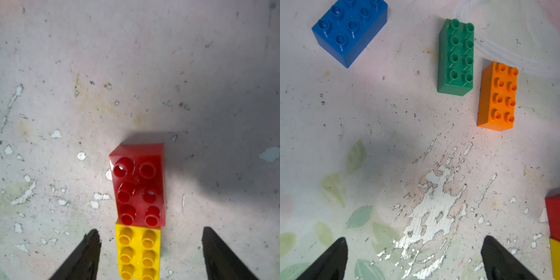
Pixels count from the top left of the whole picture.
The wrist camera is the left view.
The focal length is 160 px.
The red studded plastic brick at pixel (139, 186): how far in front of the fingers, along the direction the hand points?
1.3 centimetres.
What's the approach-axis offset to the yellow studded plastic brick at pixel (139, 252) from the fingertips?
0.6 centimetres.
